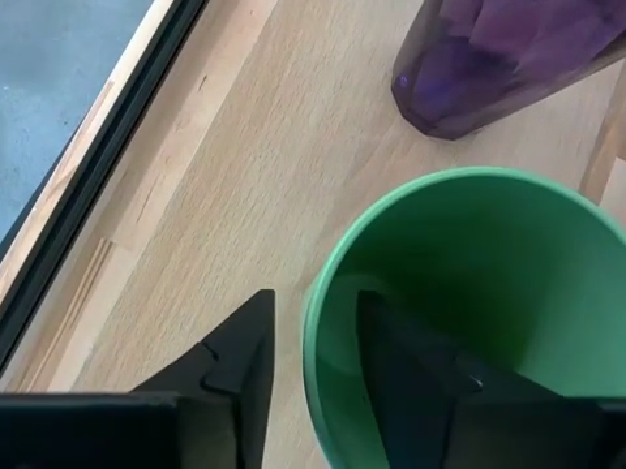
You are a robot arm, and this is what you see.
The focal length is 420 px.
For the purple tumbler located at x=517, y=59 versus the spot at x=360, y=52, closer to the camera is the purple tumbler located at x=517, y=59.
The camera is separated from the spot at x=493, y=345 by 0.153 m.
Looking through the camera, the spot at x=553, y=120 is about 0.248 m away.
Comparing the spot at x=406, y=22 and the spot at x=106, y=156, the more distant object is the spot at x=106, y=156.
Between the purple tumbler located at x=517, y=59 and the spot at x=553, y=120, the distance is 0.117 m.
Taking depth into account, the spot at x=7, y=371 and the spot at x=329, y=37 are 0.340 m apart.
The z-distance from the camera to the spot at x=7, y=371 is 0.313 m.
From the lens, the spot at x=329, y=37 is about 0.234 m away.
